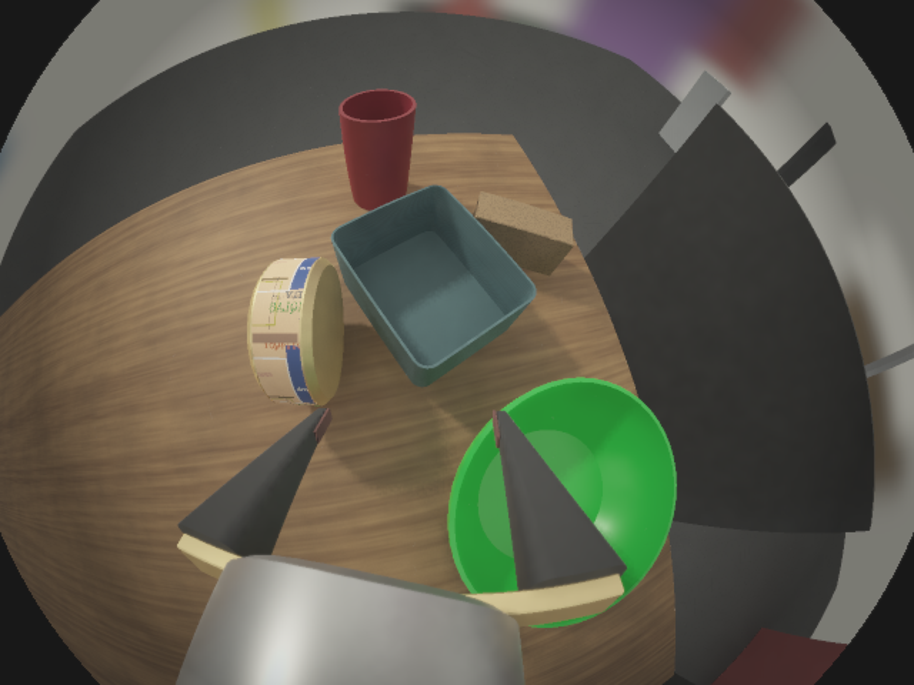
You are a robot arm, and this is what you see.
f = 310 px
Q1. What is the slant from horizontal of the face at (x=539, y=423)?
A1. Approx. 48°

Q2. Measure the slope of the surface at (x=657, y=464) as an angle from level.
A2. Approx. 81°

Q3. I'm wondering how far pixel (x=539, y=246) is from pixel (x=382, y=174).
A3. Approx. 13.4 cm

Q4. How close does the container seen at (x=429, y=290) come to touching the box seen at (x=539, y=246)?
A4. Approx. 0.6 cm

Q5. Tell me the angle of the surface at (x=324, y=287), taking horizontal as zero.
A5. Approx. 89°

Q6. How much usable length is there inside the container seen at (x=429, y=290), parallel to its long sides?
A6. Approx. 10.7 cm

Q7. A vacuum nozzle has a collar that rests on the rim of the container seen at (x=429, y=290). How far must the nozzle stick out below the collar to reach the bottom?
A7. Approx. 5.3 cm

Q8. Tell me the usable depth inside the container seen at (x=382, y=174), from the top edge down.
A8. Approx. 9.3 cm

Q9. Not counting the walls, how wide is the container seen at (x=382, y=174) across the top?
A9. Approx. 5.1 cm

